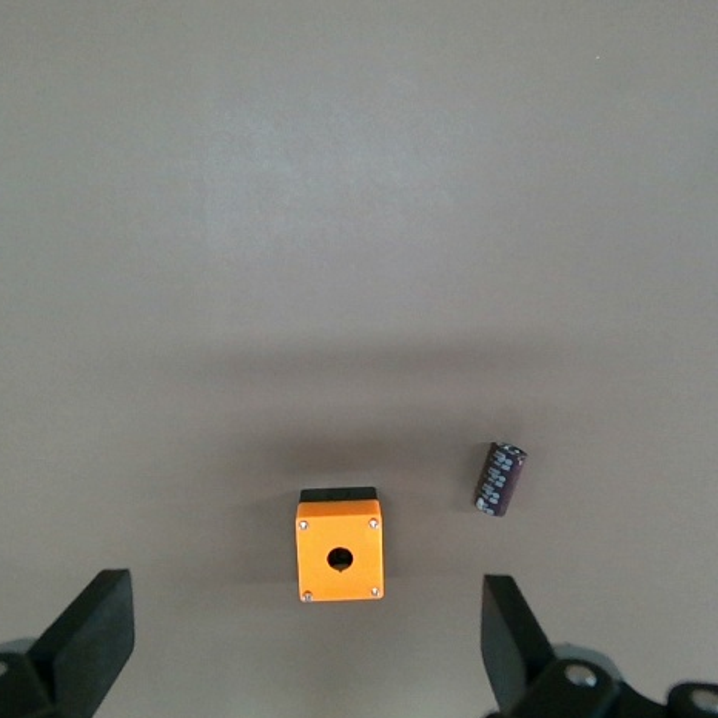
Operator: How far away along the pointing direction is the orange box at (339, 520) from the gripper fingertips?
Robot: about 325 mm
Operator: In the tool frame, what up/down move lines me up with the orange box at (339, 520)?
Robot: 102 mm down
